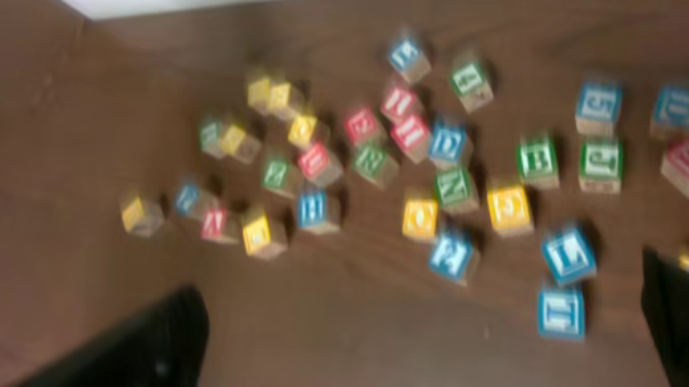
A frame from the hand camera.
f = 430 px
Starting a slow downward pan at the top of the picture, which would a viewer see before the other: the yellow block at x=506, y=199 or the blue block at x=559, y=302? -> the yellow block
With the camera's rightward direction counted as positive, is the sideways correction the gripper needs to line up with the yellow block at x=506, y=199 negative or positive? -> positive
